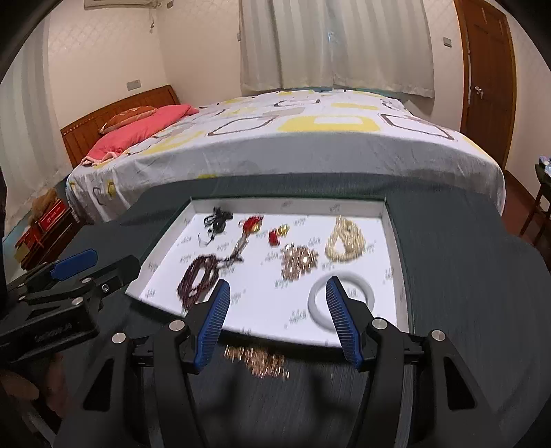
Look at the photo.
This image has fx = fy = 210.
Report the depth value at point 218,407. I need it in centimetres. 13.6 cm
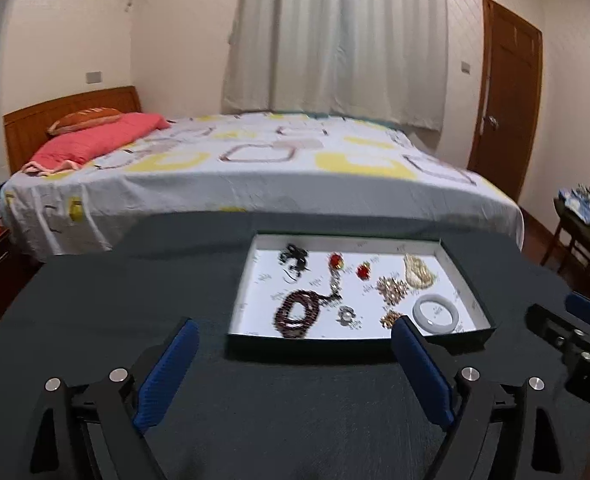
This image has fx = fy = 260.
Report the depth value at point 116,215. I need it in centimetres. 61.8 cm
